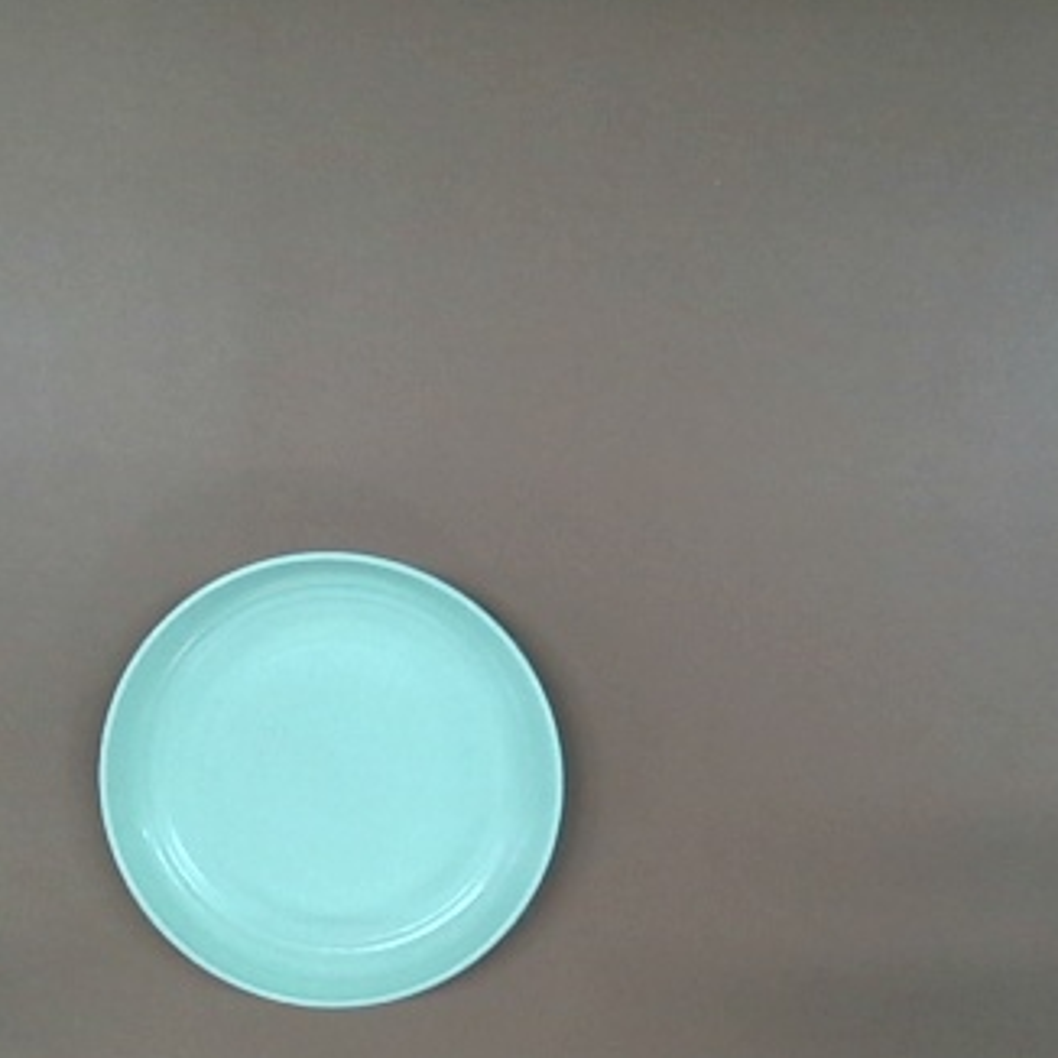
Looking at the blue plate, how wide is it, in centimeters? 19.8 cm
